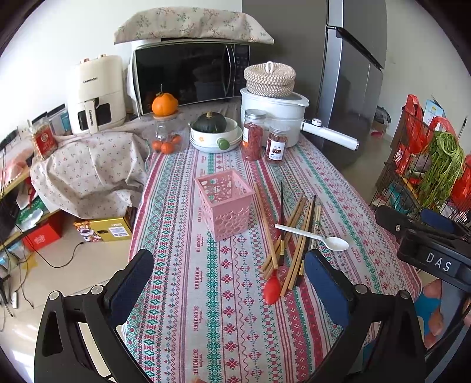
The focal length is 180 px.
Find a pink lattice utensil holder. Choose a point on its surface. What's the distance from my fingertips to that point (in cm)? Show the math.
Where the fingertips would meet: at (229, 245), depth ≈ 13.1 cm
Pink lattice utensil holder: at (225, 203), depth ≈ 26.5 cm
Ahead = object depth - fingertip depth = 26.5 - 13.1 = 13.4 cm
Right of the fingertips ≈ -0.6 cm
Down from the fingertips ≈ -2.7 cm
Straight-line distance = √(ahead² + right² + down²) = √(13.4² + (-0.6)² + (-2.7)²) = 13.7 cm
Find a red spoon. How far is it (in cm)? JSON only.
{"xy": [272, 289], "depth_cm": 25.3}
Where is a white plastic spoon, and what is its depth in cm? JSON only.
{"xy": [316, 237], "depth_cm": 31.2}
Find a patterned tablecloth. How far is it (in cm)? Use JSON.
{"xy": [188, 295], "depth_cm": 25.1}
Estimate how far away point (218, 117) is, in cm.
52.4
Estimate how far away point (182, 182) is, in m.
0.450
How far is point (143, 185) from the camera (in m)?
0.698
